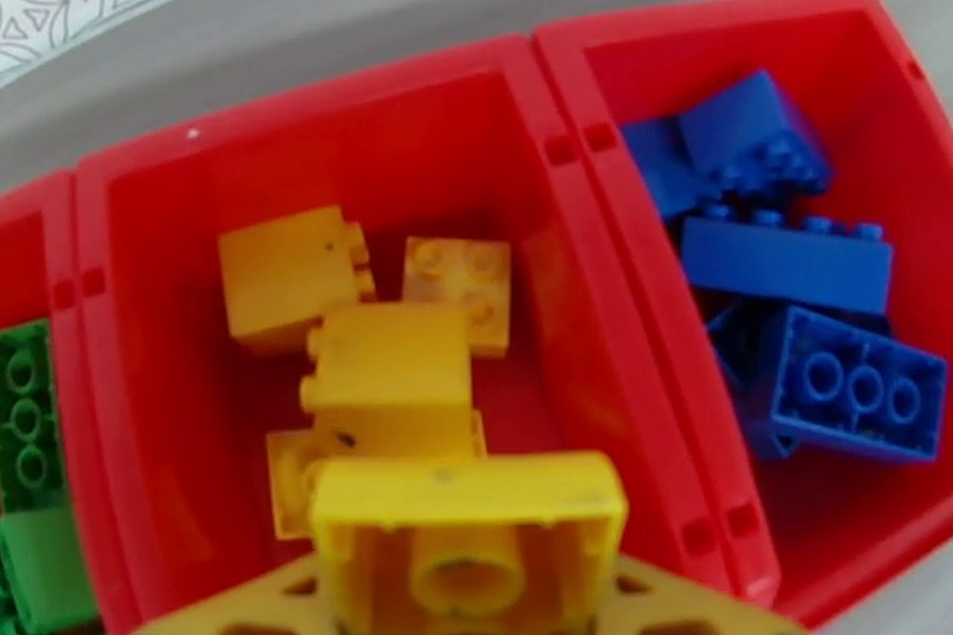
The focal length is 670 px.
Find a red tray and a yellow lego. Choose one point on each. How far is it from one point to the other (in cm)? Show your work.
Red tray: at (850, 519), depth: about 17.7 cm
Yellow lego: at (293, 268), depth: about 18.4 cm
Offset across the image: about 19.5 cm
Depth offset = 18.4 - 17.7 = 0.7 cm
Straight-line distance = sqrt(offset across the image^2 + depth offset^2) = sqrt(19.5^2 + 0.7^2) = 19.5 cm
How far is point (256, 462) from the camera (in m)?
0.196
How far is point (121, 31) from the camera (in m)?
0.254
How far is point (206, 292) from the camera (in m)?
0.202
